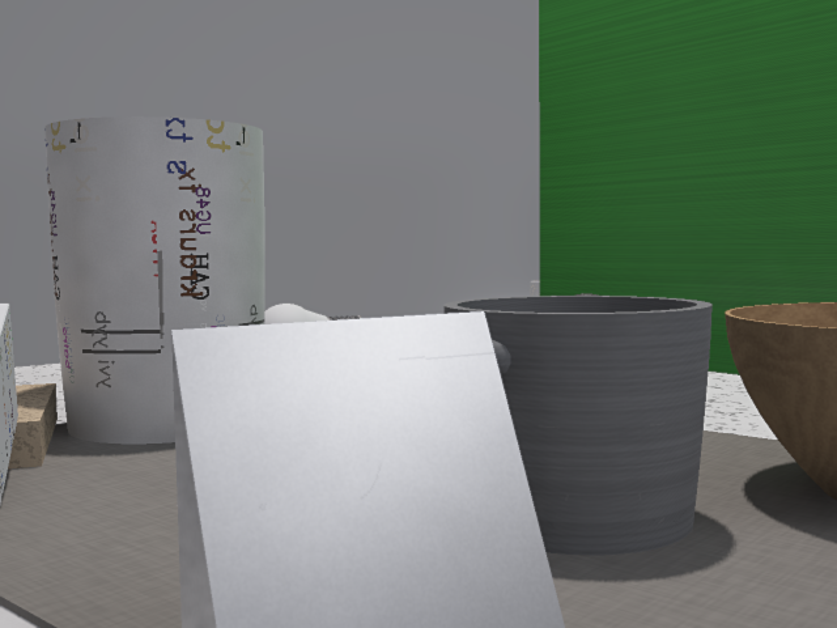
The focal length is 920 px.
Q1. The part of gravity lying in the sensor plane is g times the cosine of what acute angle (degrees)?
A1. 4

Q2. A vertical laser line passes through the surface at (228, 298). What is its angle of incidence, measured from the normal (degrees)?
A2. 88

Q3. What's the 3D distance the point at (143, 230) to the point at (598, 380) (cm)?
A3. 22.6

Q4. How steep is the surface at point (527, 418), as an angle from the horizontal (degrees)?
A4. 86

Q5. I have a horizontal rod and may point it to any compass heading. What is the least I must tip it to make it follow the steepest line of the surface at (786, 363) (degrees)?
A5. 75

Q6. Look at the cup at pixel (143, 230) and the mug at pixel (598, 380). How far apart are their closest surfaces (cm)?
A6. 14.4

